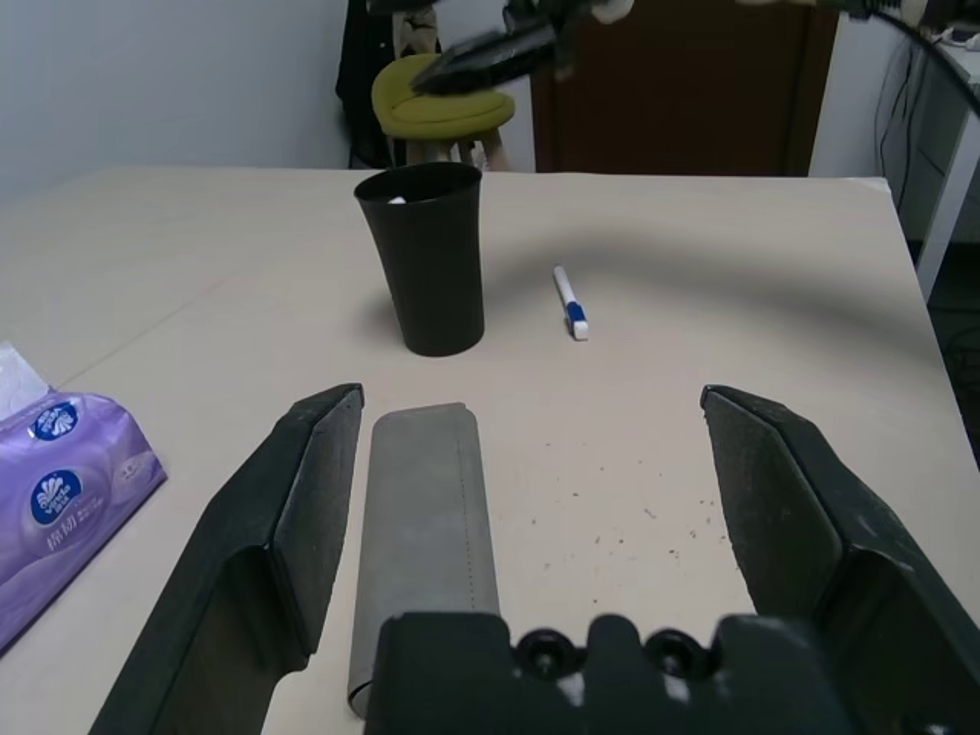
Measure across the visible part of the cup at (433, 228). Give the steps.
Physical size ~ 13.0 cm
Edges: (412, 165), (472, 345)
Size in the image = sqrt((472 - 412)**2 + (345 - 165)**2) = 190 px
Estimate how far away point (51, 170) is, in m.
1.38
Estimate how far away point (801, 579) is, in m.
0.09
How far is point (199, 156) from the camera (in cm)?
171.7
